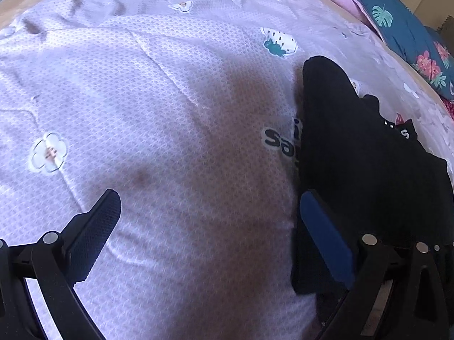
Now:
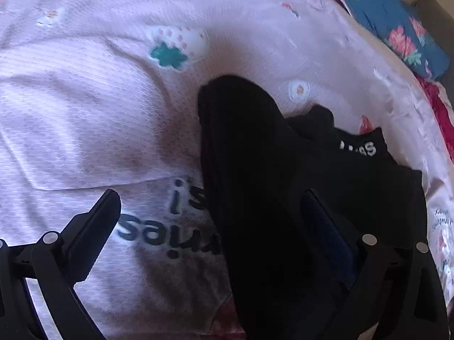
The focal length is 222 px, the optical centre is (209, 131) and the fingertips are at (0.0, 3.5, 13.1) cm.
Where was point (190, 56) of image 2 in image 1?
[287, 51]
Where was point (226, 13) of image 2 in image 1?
[298, 28]
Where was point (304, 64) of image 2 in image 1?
[352, 69]
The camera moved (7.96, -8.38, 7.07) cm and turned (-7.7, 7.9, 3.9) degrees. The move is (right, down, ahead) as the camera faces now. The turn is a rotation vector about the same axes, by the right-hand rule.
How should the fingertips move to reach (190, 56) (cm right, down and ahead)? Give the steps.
Same point in image 1: (287, 51)
Lens distortion: too large to triangulate
Estimated depth ≈ 20.6 cm
Right of the camera ≈ -1.8 cm
Down from the camera ≈ -7.3 cm
Offset = (right, down, depth) - fingertips = (-1.8, -7.3, 20.6) - (0.0, 3.5, 13.1) = (-1.8, -10.8, 7.5) cm
If I closed now, would that point be between the fingertips? no
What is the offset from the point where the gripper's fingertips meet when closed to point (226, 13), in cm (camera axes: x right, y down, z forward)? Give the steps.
Same point in image 1: (298, 28)
Lens distortion: too large to triangulate
Estimated depth ≈ 26.9 cm
Right of the camera ≈ 2.3 cm
Down from the camera ≈ -16.1 cm
Offset = (right, down, depth) - fingertips = (2.3, -16.1, 26.9) - (0.0, 3.5, 13.1) = (2.3, -19.6, 13.8) cm
If I closed now, would that point be between the fingertips? no
